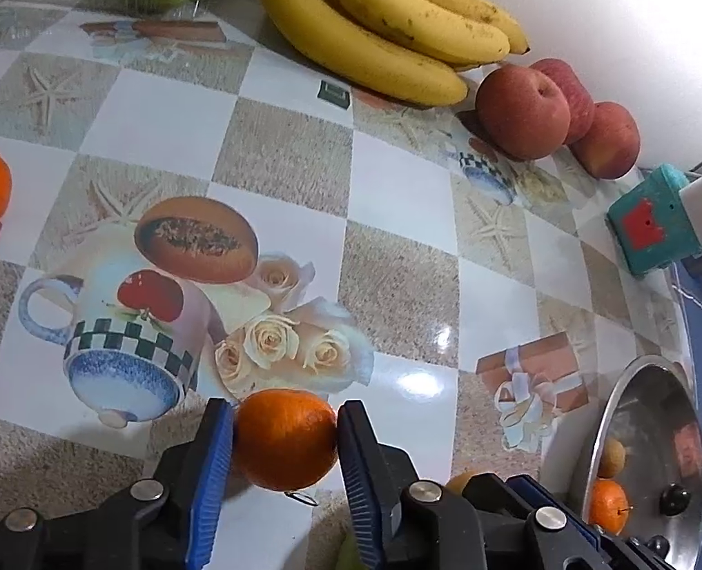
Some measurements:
How far off is the orange tangerine seen at (285, 439) from whoever took this picture? Use a full sentence.
Answer:
The orange tangerine seen at (285, 439) sits 115 millimeters from the camera.
How far off is the spot at (305, 217) from whoever took this picture? Use a full sentence.
Answer:
The spot at (305, 217) sits 195 millimeters from the camera.
How far off is the spot at (364, 25) from whoever took this picture? Use a full sentence.
Answer:
The spot at (364, 25) sits 234 millimeters from the camera.
How far off is the spot at (393, 413) from whoever took this picture? Use a full sentence.
Answer:
The spot at (393, 413) sits 178 millimeters from the camera.
